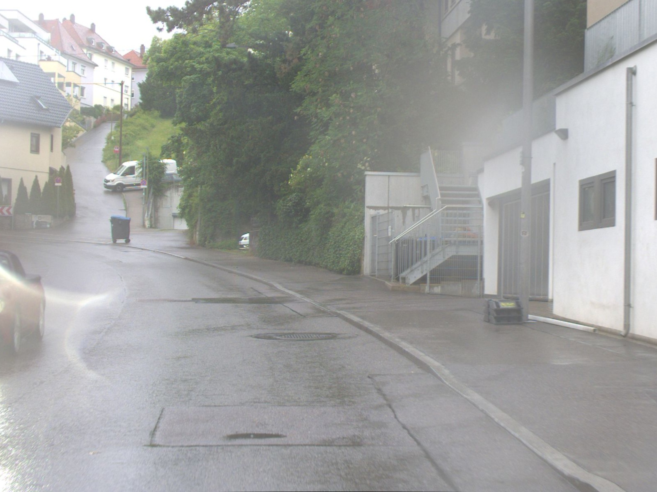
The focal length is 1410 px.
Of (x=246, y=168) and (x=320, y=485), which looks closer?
(x=320, y=485)

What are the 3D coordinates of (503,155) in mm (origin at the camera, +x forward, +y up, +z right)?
(38379, 2465, 4765)

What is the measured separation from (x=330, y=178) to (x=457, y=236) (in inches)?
322

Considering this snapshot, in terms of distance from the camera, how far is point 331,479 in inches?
334

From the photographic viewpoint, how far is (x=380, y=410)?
1174 centimetres

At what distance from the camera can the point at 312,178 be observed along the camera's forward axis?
44.8 metres

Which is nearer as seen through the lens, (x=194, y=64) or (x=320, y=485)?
(x=320, y=485)

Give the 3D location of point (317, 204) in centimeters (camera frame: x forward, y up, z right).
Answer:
(4722, 139, -38)

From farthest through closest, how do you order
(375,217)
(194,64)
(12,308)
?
(194,64) → (375,217) → (12,308)

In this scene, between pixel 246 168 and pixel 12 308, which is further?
pixel 246 168

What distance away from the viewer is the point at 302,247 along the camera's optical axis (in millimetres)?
48565

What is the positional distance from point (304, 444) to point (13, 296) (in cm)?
713

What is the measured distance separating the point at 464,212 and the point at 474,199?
0.74 meters

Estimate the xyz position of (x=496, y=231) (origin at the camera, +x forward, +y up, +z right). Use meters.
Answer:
(33.13, 0.34, 3.96)

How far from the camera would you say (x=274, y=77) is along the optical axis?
166 feet

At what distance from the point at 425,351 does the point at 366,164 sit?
929 inches

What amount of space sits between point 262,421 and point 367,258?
27.9 meters

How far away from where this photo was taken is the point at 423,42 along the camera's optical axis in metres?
40.6

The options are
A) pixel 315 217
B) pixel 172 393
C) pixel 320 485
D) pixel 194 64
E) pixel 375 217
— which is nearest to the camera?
pixel 320 485

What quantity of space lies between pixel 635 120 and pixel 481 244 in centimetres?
1731

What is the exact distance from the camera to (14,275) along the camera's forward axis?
18102 mm

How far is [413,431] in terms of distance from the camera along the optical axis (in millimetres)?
10717

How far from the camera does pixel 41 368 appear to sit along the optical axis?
16.1m
